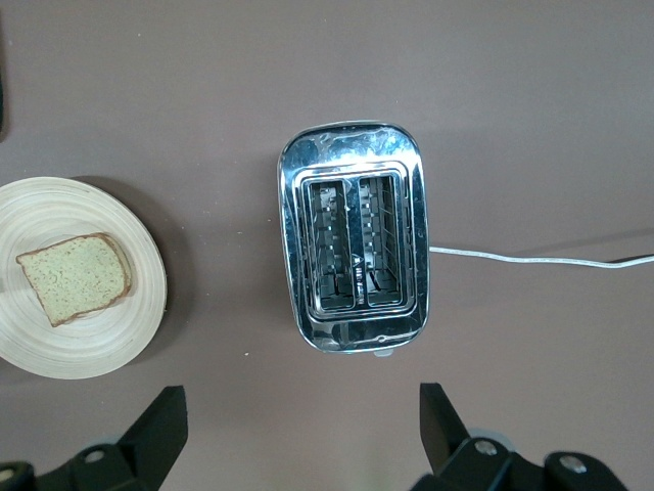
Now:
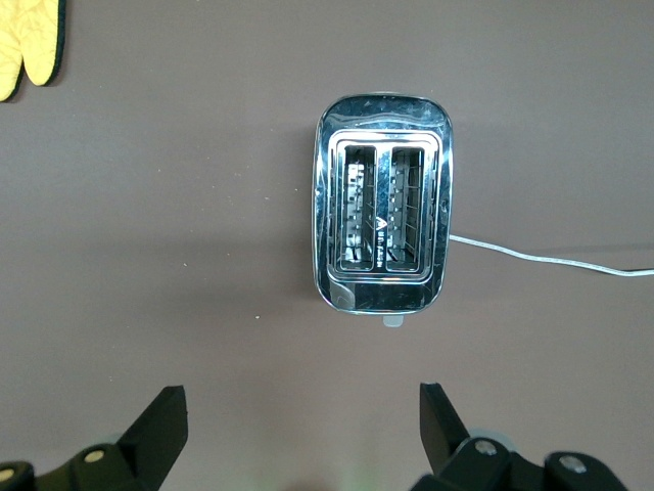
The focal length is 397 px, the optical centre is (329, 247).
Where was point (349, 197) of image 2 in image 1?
[324, 223]
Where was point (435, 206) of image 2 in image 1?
[412, 234]
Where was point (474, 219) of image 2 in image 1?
[456, 228]
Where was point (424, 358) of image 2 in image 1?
[421, 373]
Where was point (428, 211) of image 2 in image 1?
[405, 240]
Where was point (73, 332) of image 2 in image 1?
[57, 393]
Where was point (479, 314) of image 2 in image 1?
[472, 323]
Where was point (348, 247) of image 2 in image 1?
[329, 274]
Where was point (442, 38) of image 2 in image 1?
[401, 46]
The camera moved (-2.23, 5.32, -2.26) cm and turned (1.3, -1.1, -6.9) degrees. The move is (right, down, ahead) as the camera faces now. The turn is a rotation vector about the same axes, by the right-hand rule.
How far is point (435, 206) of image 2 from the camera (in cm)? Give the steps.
In image 1: (412, 234)
Lens distortion: small
Without the rotation = (412, 234) rotated by (-1.3, 1.1, 6.9) degrees = (420, 254)
Shift in y = 254 - 206 = 48 px
Pixels from centre = 254 - 247 = 7 px
Depth = (focal length · move down - pixels from centre · move ahead) / shift = (397 · 5.32 - 7 · (-2.26)) / 48 = (2112.04 - (-15.82)) / 48 = 2127.86 / 48 = 44.3 cm
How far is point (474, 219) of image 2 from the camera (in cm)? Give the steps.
In image 1: (456, 228)
Lens distortion: small
Without the rotation = (456, 228) rotated by (-1.3, 1.1, 6.9) degrees = (465, 253)
Shift in y = 253 - 219 = 34 px
Pixels from centre = 253 - 247 = 6 px
Depth = (focal length · move down - pixels from centre · move ahead) / shift = (397 · 5.32 - 6 · (-2.26)) / 34 = (2112.04 - (-13.56)) / 34 = 2125.6 / 34 = 62.5 cm
